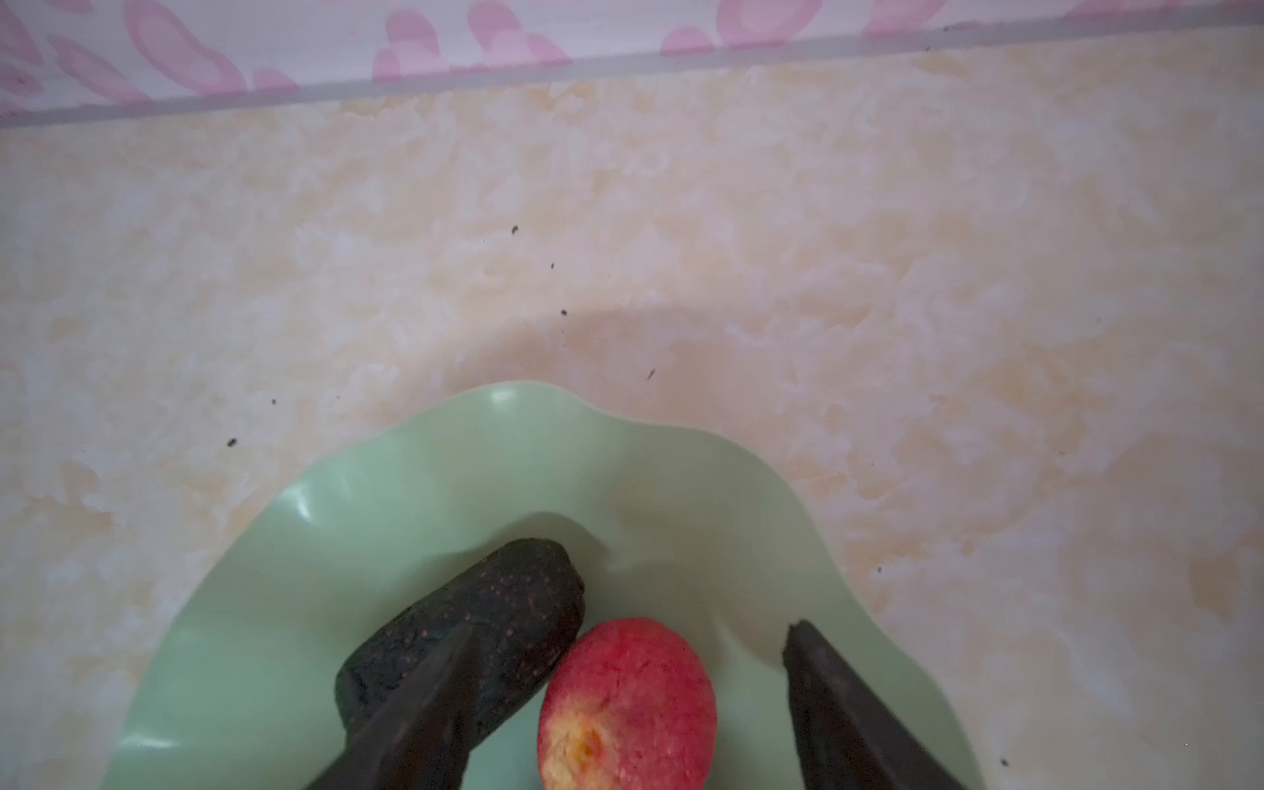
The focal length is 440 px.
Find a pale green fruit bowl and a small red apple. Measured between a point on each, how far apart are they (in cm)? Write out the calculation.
Pale green fruit bowl: at (401, 536), depth: about 14.8 cm
Small red apple: at (629, 698), depth: about 12.5 cm
Gap across the image: about 8.4 cm
Depth gap = 14.8 - 12.5 = 2.3 cm
Straight-line distance = sqrt(gap across the image^2 + depth gap^2) = sqrt(8.4^2 + 2.3^2) = 8.7 cm
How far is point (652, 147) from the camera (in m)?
0.237
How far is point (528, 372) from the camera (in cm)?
20.8
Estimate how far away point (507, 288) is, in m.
0.223
